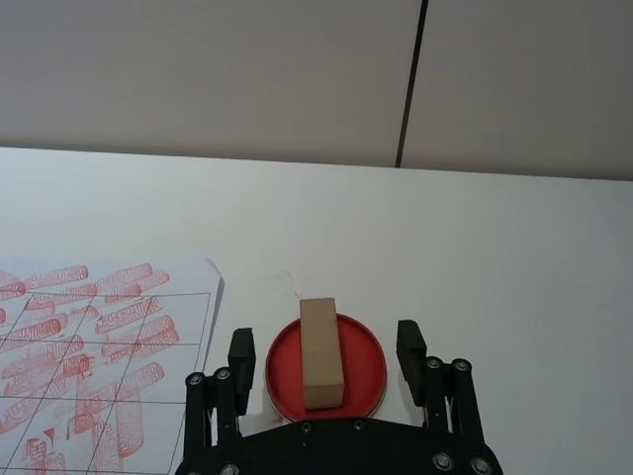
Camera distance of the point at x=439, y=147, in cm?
31.5 cm or so.
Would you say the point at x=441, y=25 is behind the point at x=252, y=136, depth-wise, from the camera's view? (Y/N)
N
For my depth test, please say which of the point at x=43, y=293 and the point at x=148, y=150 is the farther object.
It would be the point at x=148, y=150.
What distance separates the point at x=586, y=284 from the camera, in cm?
25.2 cm or so.
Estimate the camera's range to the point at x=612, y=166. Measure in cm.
Roughly 30.7 cm from the viewpoint.
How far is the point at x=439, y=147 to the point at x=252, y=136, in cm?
Straight line: 15.4 cm.
